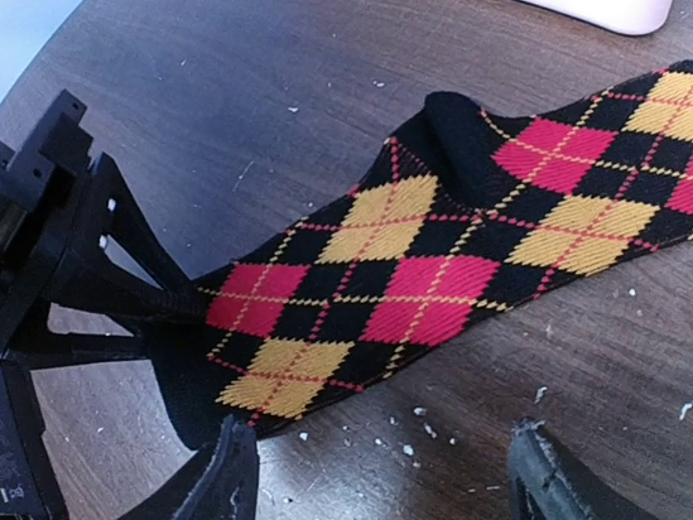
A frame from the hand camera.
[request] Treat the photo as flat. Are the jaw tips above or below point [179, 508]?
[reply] Above
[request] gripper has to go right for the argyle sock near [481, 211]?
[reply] Yep
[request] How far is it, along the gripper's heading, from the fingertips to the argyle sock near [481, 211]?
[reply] Approximately 8.5 centimeters
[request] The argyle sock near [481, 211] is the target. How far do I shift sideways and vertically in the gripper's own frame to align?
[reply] 3.9 centimeters to the right / 2.4 centimeters up
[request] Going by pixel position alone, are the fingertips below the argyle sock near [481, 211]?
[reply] Yep
